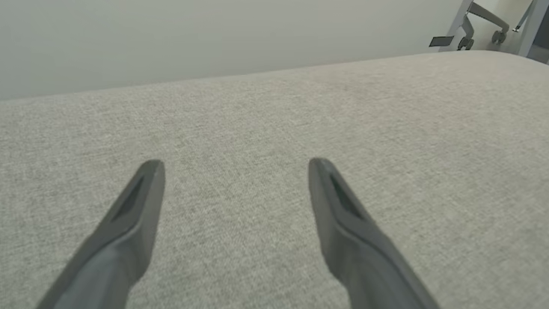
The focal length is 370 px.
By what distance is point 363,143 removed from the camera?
0.713 ft

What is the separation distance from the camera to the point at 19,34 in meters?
0.349

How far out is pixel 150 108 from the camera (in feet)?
0.672

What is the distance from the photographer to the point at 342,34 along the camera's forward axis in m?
0.596

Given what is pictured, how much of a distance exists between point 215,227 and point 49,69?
0.368 meters

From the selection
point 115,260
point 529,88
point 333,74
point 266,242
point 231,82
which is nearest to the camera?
point 115,260

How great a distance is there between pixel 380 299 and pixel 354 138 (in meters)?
0.155

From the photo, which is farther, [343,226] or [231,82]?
[231,82]

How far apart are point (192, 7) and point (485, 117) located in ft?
1.094

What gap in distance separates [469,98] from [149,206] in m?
0.305

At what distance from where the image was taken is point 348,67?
0.343 m

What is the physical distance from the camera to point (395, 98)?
289 millimetres

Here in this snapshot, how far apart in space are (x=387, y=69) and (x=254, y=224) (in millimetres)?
261

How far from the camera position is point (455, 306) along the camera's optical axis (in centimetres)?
13.7

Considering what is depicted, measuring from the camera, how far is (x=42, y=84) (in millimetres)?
392

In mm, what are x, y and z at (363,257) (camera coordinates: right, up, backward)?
(18, -21, -79)

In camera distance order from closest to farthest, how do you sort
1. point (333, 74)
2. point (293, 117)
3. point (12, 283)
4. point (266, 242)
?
1. point (12, 283)
2. point (266, 242)
3. point (293, 117)
4. point (333, 74)

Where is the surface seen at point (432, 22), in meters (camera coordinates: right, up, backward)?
(0.279, 0.237, -0.685)

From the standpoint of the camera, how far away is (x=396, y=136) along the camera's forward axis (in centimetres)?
23.3

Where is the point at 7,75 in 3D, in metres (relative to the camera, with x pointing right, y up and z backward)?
(-0.299, 0.089, -0.366)

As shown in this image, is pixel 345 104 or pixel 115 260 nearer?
pixel 115 260

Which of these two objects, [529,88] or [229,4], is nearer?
[529,88]

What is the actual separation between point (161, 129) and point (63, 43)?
28.6 centimetres
